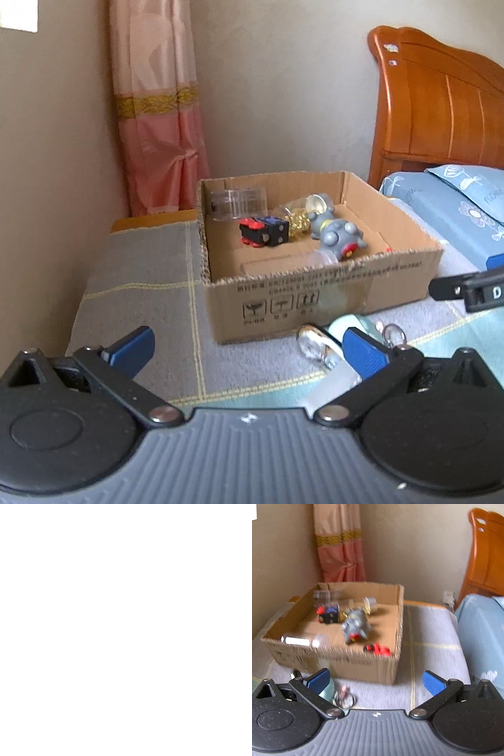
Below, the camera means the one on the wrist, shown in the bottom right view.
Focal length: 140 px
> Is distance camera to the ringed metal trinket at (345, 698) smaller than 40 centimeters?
yes
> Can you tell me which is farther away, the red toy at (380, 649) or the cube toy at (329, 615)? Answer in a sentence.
Looking at the red toy at (380, 649) and the cube toy at (329, 615), the one further back is the cube toy.
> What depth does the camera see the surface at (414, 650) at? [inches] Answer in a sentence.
Relative to the camera, the surface at (414, 650) sits at a depth of 11.4 inches.
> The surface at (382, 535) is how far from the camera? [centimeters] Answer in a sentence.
The camera is separated from the surface at (382, 535) by 81.2 centimeters.
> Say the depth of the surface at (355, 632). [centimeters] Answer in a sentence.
Looking through the camera, the surface at (355, 632) is about 26.2 centimeters away.
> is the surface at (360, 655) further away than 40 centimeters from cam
no
